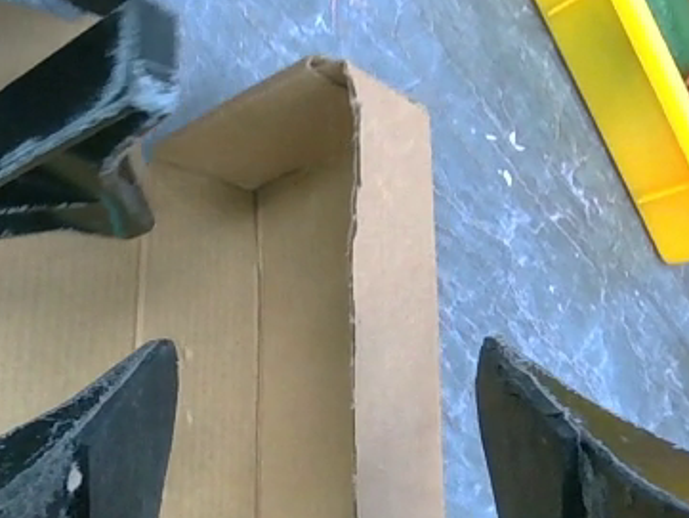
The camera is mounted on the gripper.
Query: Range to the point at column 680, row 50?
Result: 41.7cm.
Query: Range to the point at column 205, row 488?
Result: 26.7cm.
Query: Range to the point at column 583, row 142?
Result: 44.8cm.
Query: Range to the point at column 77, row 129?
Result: 13.7cm.
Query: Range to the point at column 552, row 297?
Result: 40.1cm.
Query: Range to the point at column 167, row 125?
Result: 29.1cm.
